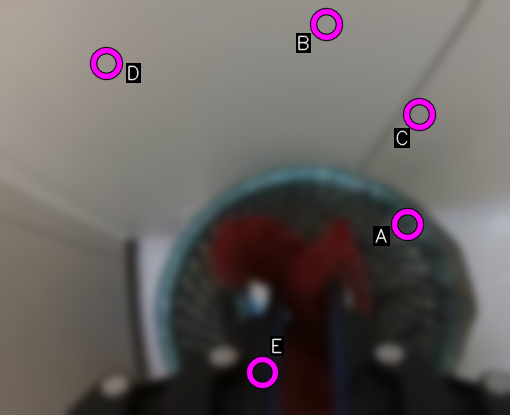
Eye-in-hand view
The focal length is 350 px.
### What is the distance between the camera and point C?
28.4 cm

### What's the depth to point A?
31.5 cm

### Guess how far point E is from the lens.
7.6 cm

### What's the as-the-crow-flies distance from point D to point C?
25.8 cm

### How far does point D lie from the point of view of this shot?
19.4 cm

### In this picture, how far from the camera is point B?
17.8 cm

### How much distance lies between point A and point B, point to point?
21.2 cm

